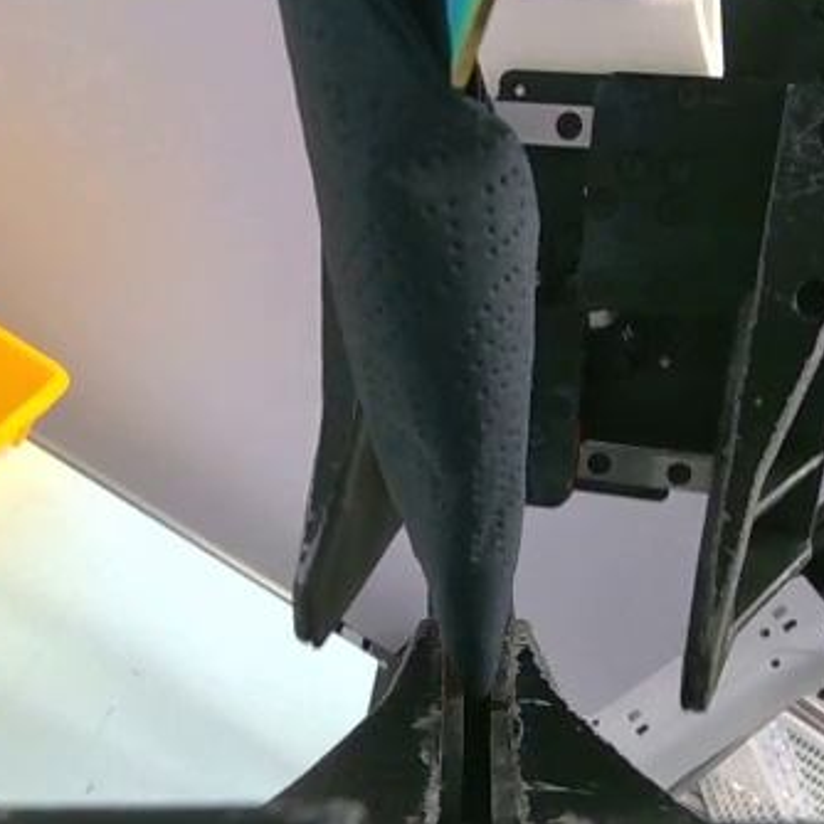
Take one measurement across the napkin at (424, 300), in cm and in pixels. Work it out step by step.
True span ≈ 2.1 cm
Edges: (337, 316), (533, 282)
Span in pixels = √((533 - 337)² + (316 - 282)²) = 199 px
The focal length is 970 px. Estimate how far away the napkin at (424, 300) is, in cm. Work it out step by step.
Distance = focal length × true span / span in pixels = 970 × 2.1 / 199 = 10.2 cm
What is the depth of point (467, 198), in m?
0.09
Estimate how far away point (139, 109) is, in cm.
71.4
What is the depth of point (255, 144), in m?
0.72
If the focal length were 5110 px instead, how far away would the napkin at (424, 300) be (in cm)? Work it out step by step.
Distance = focal length × true span / span in pixels = 5110 × 2.1 / 199 = 53.9 cm
